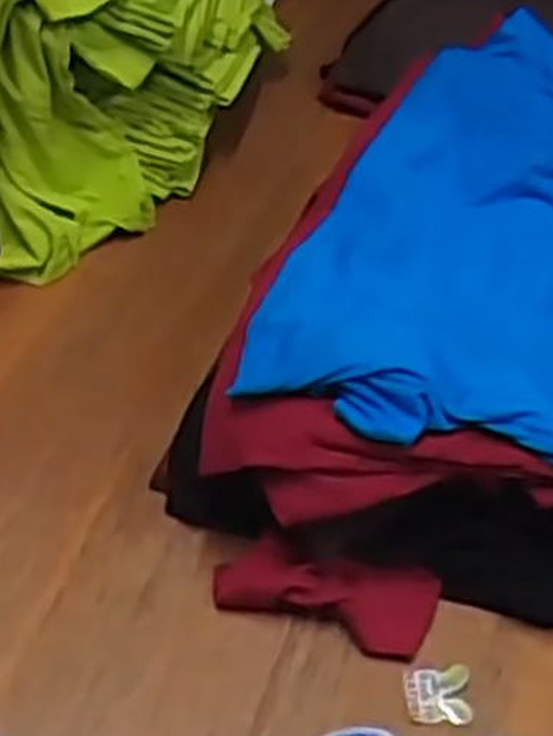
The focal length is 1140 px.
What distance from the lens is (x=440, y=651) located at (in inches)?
33.37

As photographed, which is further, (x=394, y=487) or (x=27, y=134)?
(x=27, y=134)

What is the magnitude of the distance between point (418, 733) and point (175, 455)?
295 millimetres

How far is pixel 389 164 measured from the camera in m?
1.074

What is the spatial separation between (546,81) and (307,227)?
27.8cm

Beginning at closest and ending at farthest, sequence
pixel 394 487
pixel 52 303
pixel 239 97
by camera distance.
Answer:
pixel 394 487 < pixel 52 303 < pixel 239 97

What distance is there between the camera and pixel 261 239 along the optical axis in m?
1.197

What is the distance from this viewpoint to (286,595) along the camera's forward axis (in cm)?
83.2

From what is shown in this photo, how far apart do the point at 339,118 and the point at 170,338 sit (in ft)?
1.258

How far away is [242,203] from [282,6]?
36.5cm

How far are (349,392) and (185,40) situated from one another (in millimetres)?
463

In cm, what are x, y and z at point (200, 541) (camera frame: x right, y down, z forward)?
(-5.9, 13.4, 89.3)

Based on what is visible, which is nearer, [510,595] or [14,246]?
[510,595]

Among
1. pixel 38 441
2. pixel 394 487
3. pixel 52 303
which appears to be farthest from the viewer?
pixel 52 303

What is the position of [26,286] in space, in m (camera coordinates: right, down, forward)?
(-0.237, -0.078, 1.085)

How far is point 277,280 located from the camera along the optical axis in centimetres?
92.0

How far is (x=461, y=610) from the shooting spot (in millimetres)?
849

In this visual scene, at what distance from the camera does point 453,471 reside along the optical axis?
796 mm

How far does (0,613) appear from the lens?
826 mm

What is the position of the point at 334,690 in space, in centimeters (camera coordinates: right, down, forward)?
(4.1, 22.6, 81.3)

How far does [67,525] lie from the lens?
2.969 feet

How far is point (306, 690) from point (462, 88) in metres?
0.591

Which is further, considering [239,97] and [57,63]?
[239,97]
